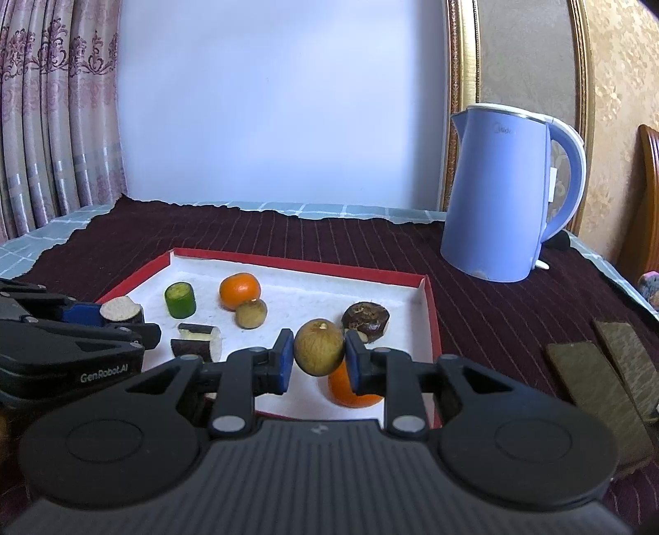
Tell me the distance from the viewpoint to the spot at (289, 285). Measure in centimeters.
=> 34.8 cm.
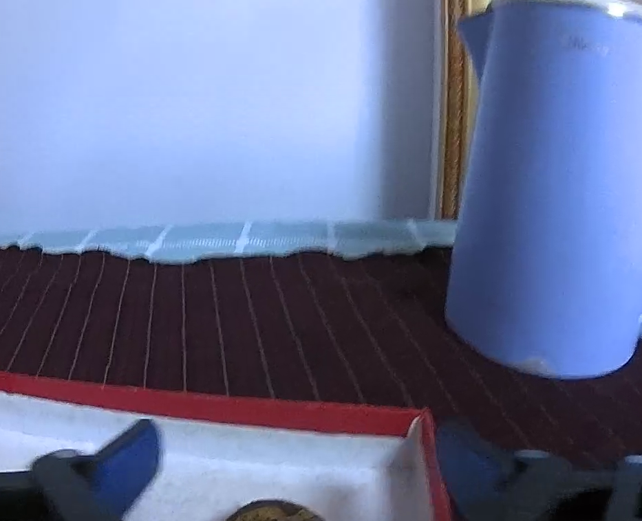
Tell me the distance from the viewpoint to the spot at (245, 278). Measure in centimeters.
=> 42.0 cm.
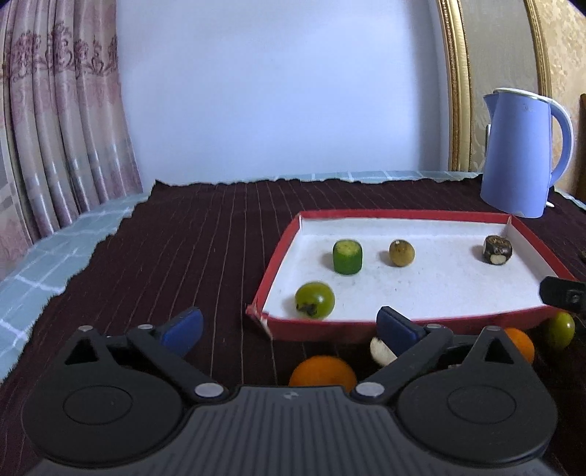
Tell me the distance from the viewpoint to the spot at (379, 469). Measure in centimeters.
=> 3.5 cm.
